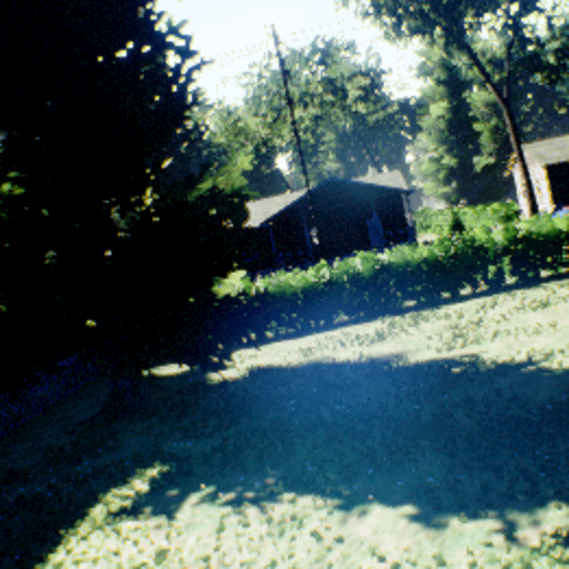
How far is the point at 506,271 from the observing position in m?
24.8

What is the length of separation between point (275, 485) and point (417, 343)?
861cm

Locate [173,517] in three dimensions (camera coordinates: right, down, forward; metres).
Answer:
(-1.49, 3.23, 10.11)

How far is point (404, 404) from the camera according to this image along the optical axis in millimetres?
12815

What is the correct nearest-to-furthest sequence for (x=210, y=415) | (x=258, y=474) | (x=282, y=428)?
(x=258, y=474)
(x=282, y=428)
(x=210, y=415)

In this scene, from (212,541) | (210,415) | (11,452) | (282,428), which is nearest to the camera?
(212,541)

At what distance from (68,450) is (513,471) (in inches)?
403

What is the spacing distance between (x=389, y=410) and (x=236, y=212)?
19.5ft

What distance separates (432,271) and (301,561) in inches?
704

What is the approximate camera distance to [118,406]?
58.5 ft

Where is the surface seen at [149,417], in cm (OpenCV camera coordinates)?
(-306, 308, 1692)

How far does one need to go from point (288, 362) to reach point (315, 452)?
8.07m

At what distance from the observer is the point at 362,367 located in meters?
16.8

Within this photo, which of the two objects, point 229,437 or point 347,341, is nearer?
point 229,437

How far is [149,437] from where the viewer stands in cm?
1504

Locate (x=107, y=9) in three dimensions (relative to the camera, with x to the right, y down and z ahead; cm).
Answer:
(-393, -627, 1603)

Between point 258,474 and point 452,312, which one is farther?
point 452,312

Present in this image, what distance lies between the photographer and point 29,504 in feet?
40.7

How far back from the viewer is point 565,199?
183ft

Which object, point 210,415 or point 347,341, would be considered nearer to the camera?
point 210,415

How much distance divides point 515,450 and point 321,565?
3302 mm

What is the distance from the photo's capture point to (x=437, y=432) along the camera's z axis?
10830 mm

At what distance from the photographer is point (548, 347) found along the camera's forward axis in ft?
47.1
